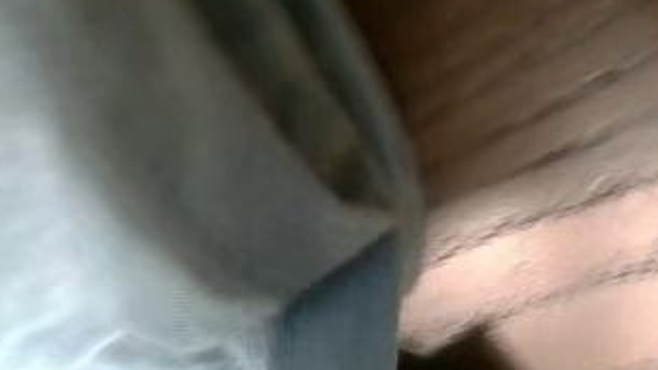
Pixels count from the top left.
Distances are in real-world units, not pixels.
straight-line distance point (627, 317) to point (639, 35) ... 0.044 meters
real distance point (601, 63) to point (631, 35) ... 0.005 meters
point (631, 35) camera range ... 0.083 meters
distance from camera to point (656, 283) ... 0.100 meters
